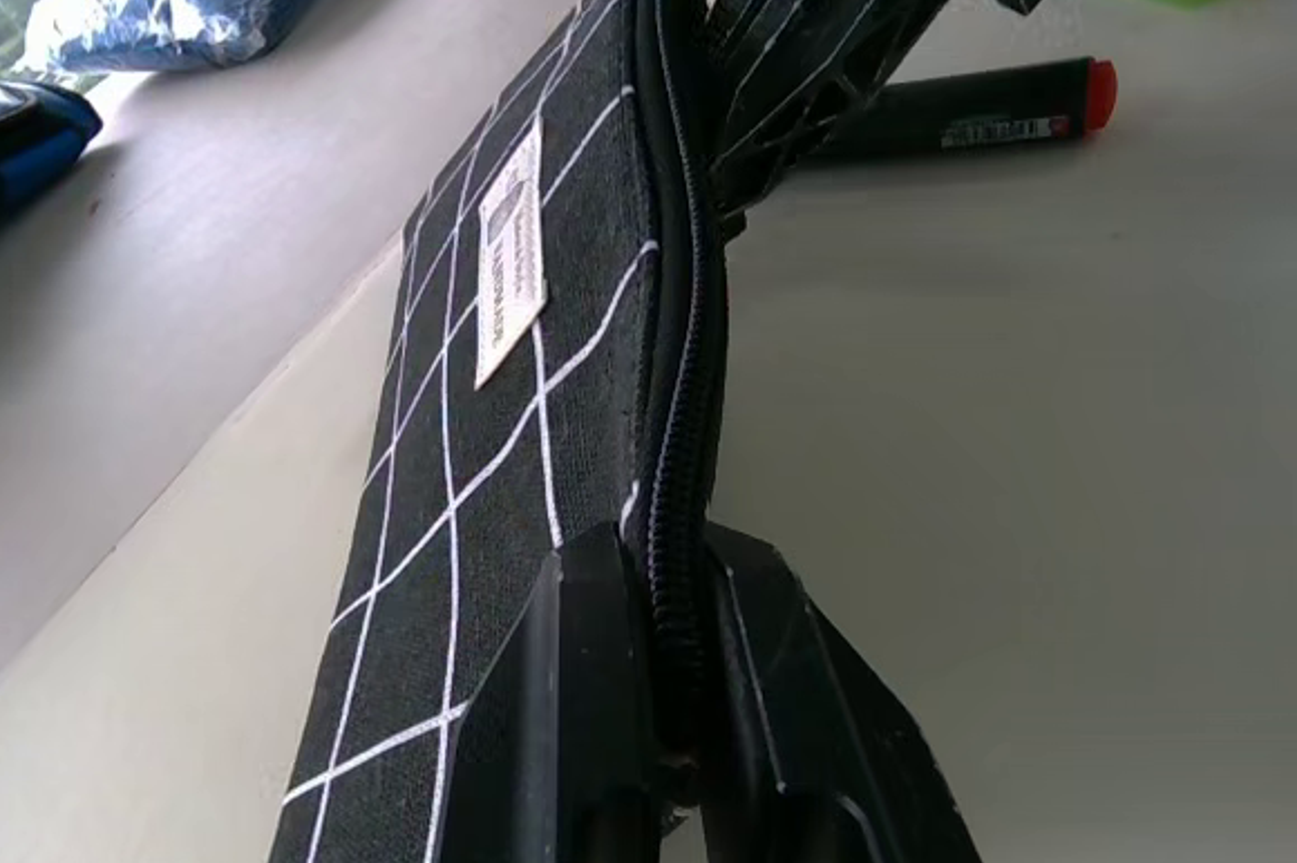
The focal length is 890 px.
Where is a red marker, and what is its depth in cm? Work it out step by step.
Pixel: (938, 133)
Edge pixels: (955, 78), (964, 151)
Apparent size = √((964 - 955)² + (151 - 78)²) = 74 px
Physical size ≈ 1.7 cm
Distance from the camera = focal length × physical size / apparent size = 890 × 1.7 / 74 = 20.4 cm
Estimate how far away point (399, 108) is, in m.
0.339
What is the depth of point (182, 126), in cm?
40.7
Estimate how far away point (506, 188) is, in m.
0.183
